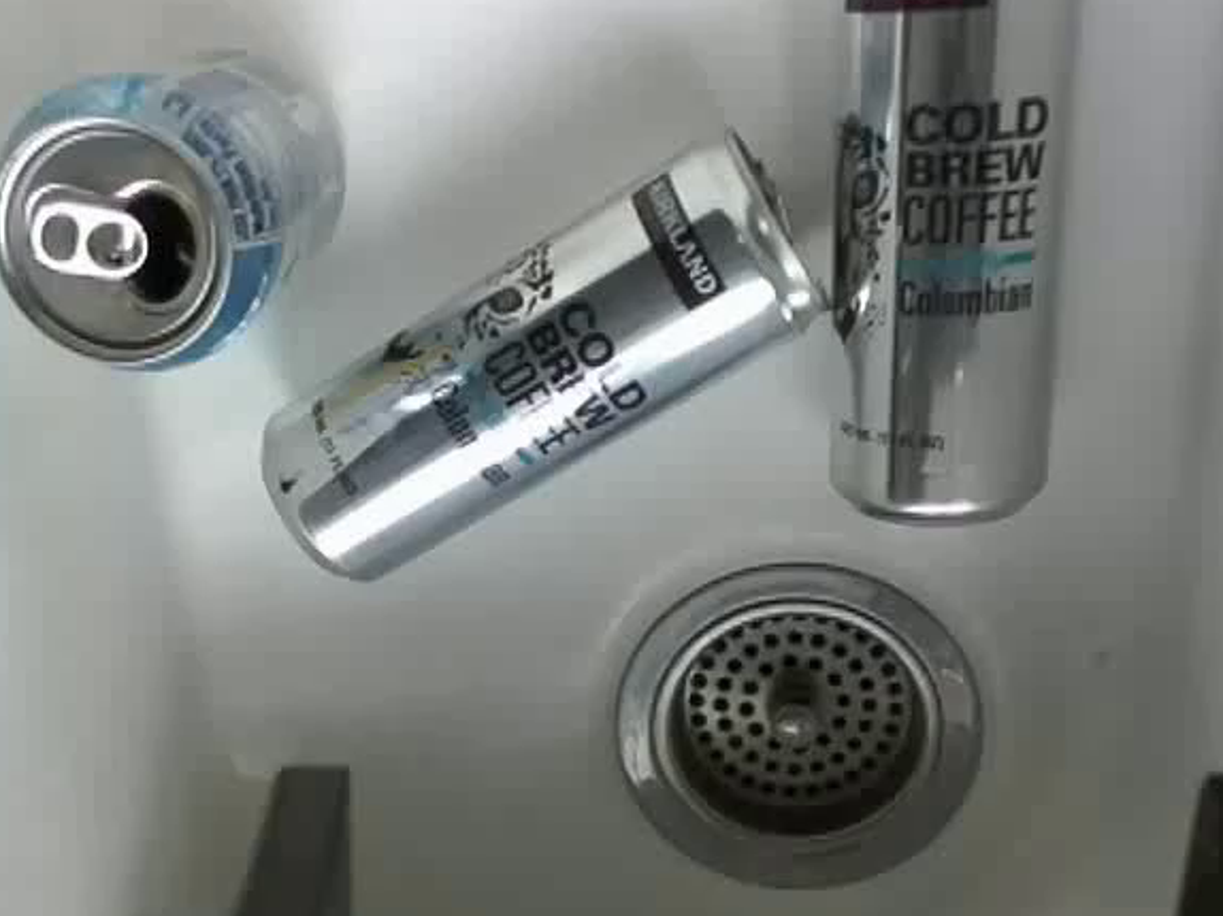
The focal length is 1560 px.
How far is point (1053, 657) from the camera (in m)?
0.478
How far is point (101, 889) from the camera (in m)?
0.451
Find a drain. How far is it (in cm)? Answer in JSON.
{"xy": [797, 723], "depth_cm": 50.7}
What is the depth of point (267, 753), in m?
0.529
